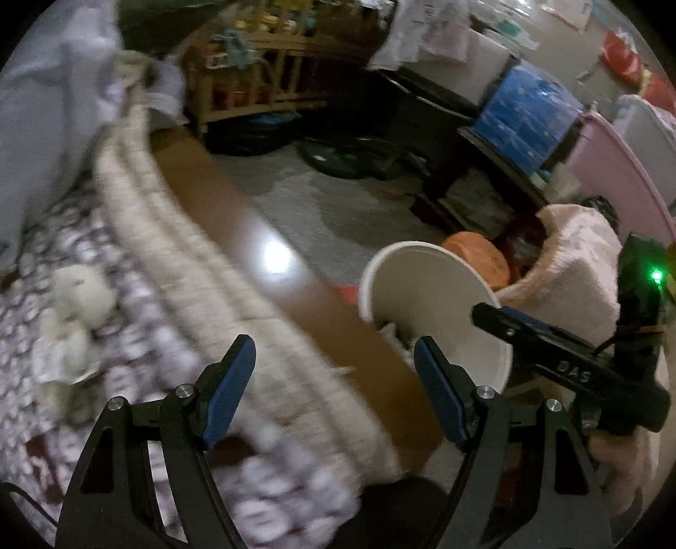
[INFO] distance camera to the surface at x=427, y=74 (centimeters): 81
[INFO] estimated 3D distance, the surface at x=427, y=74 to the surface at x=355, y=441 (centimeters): 123
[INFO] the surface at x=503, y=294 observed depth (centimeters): 46
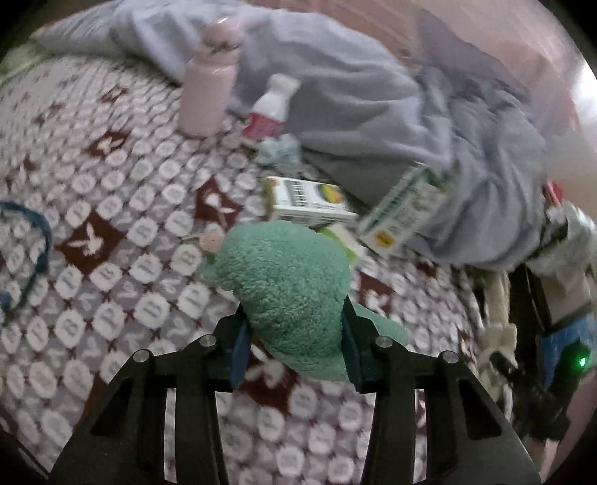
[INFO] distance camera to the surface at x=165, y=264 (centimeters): 17
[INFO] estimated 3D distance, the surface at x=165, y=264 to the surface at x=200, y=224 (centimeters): 5
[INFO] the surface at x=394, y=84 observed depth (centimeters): 23
